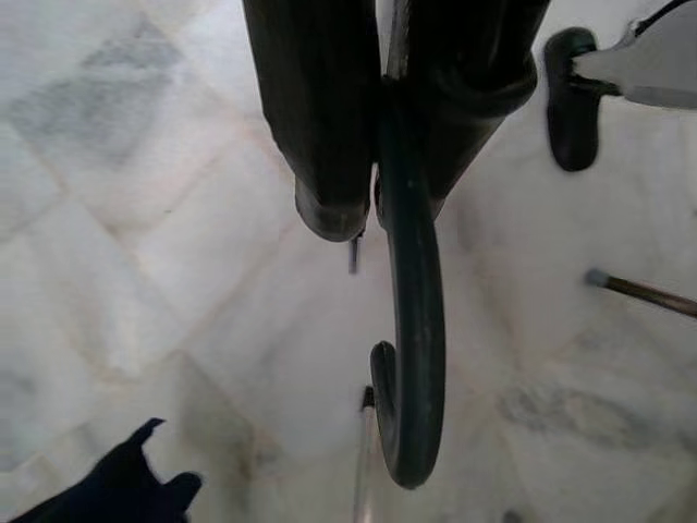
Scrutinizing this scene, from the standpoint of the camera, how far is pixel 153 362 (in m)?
0.635

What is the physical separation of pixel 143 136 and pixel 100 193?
0.327 feet

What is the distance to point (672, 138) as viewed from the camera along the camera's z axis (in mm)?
623

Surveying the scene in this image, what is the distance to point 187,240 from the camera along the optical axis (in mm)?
617

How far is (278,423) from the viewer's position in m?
0.645

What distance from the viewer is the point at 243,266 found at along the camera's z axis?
62.2 cm

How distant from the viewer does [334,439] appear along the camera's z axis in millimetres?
649

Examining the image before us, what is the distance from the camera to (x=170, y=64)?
594 mm

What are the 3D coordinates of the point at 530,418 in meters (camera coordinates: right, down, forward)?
(0.277, 0.229, 0.657)

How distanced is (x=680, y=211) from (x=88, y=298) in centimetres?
86.4

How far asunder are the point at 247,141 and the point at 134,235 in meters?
0.209

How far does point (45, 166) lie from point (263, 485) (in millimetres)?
554

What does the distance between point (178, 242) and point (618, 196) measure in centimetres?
63.3

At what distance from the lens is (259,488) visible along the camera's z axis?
655mm

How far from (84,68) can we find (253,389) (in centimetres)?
50.2

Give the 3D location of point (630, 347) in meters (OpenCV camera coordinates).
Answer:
(0.423, 0.120, 0.650)

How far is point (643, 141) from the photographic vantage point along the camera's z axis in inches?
24.46

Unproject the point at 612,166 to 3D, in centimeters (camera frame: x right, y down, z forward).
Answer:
(37.9, -14.5, 62.2)
